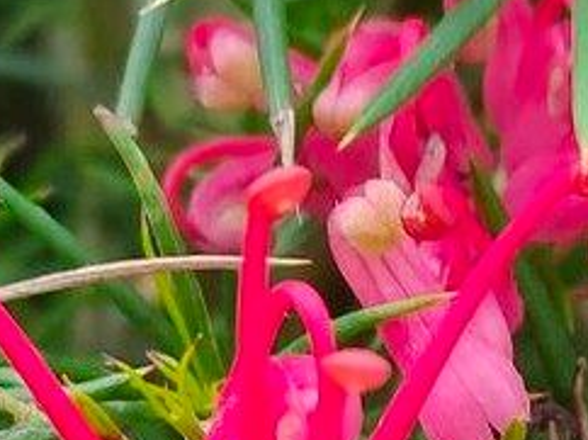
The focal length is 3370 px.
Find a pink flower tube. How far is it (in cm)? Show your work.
Location: (416, 275)
Edge pixels: (351, 193), (499, 438)
Size in the image = √((499 - 351)² + (438 - 193)²) = 286 px
Physical size ≈ 1.4 cm
Distance from the camera = focal length · physical size / size in the image = 3370 · 1.4 / 286 = 16.5 cm
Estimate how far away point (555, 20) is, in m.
0.182
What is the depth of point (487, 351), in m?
0.164
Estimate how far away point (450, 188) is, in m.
0.172
